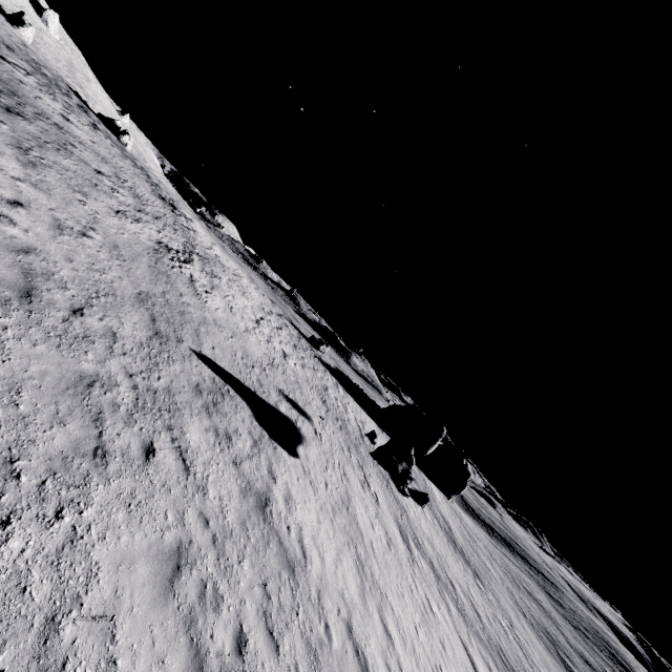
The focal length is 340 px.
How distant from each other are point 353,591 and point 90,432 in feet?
32.3

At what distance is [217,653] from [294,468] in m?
7.72

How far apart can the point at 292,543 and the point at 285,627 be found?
2450mm

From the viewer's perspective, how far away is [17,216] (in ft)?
29.6

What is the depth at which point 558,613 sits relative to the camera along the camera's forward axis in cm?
5484

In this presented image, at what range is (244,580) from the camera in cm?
747

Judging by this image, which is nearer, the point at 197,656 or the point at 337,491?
the point at 197,656

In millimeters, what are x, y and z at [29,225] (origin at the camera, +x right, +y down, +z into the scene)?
(-8426, -3050, 9250)

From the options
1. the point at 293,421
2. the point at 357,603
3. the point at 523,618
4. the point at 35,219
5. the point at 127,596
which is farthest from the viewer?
the point at 523,618

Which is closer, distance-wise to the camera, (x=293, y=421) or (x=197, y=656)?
(x=197, y=656)

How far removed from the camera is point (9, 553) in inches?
170

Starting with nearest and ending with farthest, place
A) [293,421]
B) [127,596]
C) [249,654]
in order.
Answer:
[127,596], [249,654], [293,421]

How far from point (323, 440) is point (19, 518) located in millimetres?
15822

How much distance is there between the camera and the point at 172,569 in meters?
6.13

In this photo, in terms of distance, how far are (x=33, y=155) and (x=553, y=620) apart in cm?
7304

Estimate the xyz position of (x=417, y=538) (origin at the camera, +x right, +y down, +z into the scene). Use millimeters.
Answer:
(5831, 14484, 24078)

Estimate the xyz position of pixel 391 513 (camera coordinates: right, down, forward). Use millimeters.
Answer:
(3589, 11587, 21875)

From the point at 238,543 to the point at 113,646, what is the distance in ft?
11.7

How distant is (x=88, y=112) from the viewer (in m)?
27.9

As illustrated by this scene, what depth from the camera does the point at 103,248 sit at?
12102 mm

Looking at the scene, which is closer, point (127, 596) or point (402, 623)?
point (127, 596)

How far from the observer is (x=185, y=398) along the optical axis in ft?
33.5

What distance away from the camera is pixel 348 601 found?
10633 millimetres
